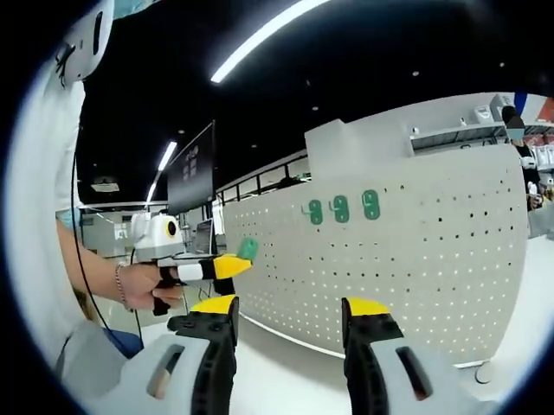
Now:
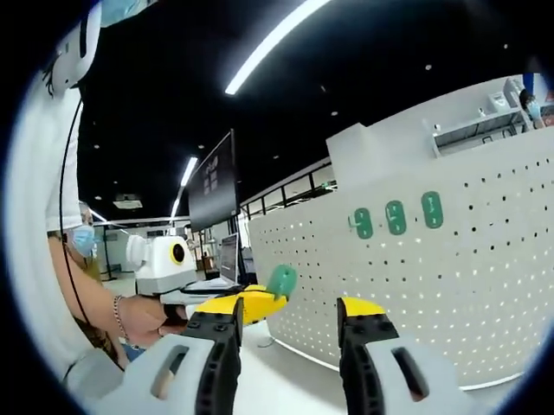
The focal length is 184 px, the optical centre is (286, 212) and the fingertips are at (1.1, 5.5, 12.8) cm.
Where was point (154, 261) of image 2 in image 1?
[154, 233]
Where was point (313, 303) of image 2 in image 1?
[283, 281]
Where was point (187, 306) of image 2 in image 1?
[179, 266]
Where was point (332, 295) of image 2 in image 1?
[301, 273]
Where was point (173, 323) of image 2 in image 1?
[165, 286]
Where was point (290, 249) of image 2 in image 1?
[263, 231]
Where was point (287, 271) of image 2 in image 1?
[252, 241]
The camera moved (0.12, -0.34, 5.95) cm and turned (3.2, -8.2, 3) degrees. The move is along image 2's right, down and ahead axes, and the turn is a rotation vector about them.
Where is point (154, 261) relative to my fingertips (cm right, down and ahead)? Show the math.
Same point in image 1: (154, 233)
Lens distortion: significant, but it mostly cancels in the depth
With the camera's turn undone = (154, 233) rotated by (-3.2, 8.2, -3) degrees = (191, 247)
Disparity in x = 191 - 154 = 37 px
Pixels from centre = 191 - 286 = -95 px
Depth = (focal length * move right - pixels from centre * move ahead) / disparity = (184 * 0.12 - (-95) * 5.95) / 37 = (22.08 - (-565.25)) / 37 = 587.33 / 37 = 15.9 cm
Right of the camera: about -14.6 cm
Down from the camera: about 5.5 cm
Offset = (right, down, depth) - fingertips = (-14.6, 5.5, 15.9) - (1.1, 5.5, 12.8) = (-15.7, 0.0, 3.1) cm
Would the fingertips close on that exact spot? no
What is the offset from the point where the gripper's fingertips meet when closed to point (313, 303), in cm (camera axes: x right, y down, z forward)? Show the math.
Same point in image 1: (283, 281)
Lens distortion: too large to triangulate
Depth: about 32.9 cm
Right of the camera: about 5.4 cm
Down from the camera: about 18.2 cm
Offset = (right, down, depth) - fingertips = (5.4, 18.2, 32.9) - (1.1, 5.5, 12.8) = (4.3, 12.7, 20.1) cm
Would the fingertips close on that exact spot? no
